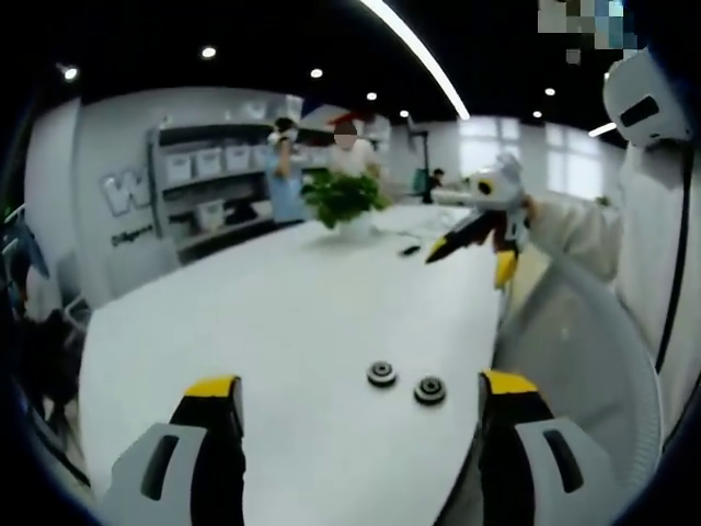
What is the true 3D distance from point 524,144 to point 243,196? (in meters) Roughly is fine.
5.26 meters.
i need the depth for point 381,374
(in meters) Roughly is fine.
0.30 meters.
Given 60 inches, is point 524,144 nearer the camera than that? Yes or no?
No.
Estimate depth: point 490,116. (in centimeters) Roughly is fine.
360 centimeters.
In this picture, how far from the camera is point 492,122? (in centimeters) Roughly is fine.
363 centimeters.
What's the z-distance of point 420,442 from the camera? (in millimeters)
212 millimeters.
